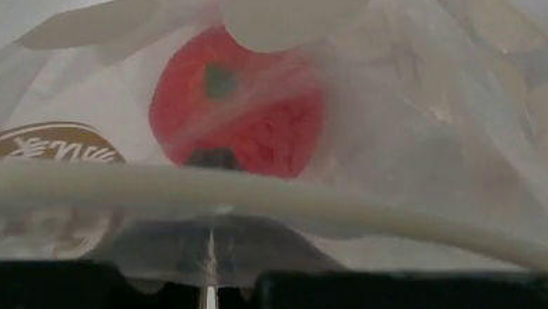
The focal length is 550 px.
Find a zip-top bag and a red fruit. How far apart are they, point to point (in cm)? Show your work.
Zip-top bag: at (435, 108), depth ≈ 21.9 cm
Red fruit: at (236, 101), depth ≈ 24.2 cm
Offset in the image plane ≈ 7.9 cm
Depth offset = 24.2 - 21.9 = 2.3 cm
Distance = sqrt(offset in the image plane^2 + depth offset^2) = sqrt(7.9^2 + 2.3^2) = 8.2 cm
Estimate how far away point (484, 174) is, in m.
0.21
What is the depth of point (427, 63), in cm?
22.0
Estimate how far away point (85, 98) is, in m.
0.27
